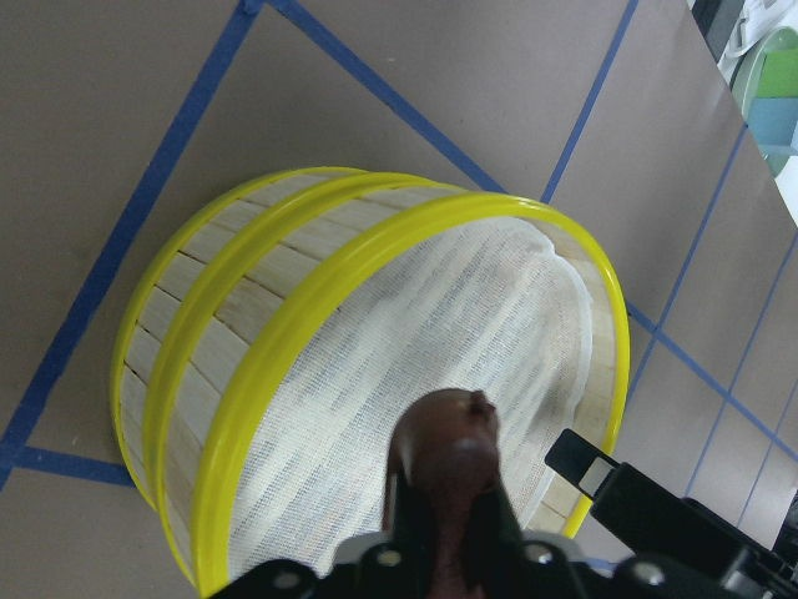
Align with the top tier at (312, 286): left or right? Hmm, left.
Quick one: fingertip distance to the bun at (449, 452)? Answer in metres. I estimate 0.031 metres.
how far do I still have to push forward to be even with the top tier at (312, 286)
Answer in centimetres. Around 2.6 centimetres forward.
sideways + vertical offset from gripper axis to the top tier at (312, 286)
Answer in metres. You'd move 0.040 metres left and 0.060 metres up.
